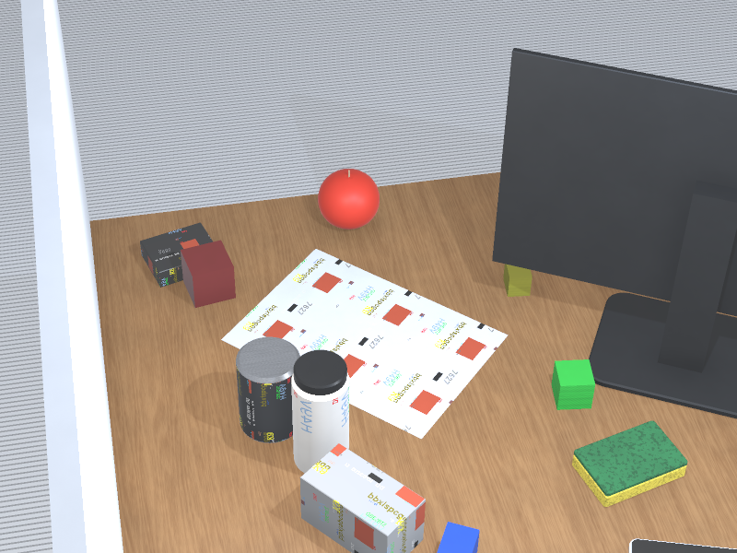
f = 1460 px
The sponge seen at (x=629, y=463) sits 5.5ft from the camera.
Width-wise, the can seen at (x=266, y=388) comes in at 0.2ft.
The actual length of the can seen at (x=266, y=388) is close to 0.4ft.
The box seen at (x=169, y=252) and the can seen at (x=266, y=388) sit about 1.1ft from each other.
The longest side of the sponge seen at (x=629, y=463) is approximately 0.4ft.
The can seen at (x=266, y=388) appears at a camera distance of 5.4ft.
